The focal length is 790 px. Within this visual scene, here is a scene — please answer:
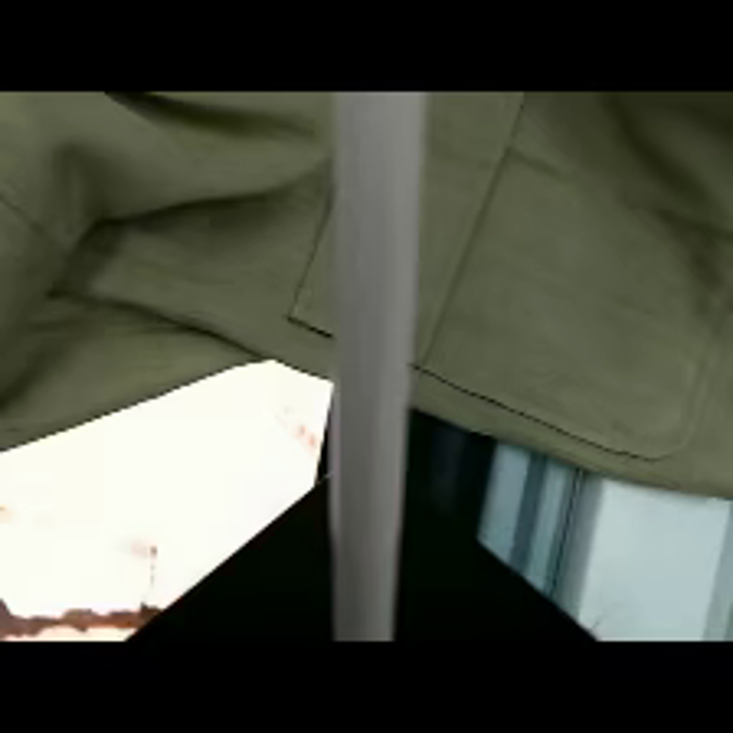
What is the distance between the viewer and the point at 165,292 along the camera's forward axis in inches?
9.53

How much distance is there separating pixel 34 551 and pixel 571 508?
188 millimetres

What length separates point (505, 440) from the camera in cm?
28.4

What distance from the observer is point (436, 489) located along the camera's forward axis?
0.279m

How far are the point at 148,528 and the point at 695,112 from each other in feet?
0.781

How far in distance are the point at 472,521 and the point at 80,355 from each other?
0.482 feet

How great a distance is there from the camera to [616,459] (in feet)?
0.956

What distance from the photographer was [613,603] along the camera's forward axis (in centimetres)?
30.1

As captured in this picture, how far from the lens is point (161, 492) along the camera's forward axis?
250 mm

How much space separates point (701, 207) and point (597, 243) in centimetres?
4.4

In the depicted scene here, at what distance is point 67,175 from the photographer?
21.1 cm

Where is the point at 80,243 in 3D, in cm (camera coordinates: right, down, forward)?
(-7.7, -4.0, 23.3)

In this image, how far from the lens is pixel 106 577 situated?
24.8cm

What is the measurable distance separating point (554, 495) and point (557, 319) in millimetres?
65

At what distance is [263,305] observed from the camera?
0.252m

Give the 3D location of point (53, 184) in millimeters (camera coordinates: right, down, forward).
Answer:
(-76, -52, 208)

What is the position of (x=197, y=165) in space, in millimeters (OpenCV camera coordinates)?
(-43, -64, 234)

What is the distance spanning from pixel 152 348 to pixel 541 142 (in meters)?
0.151
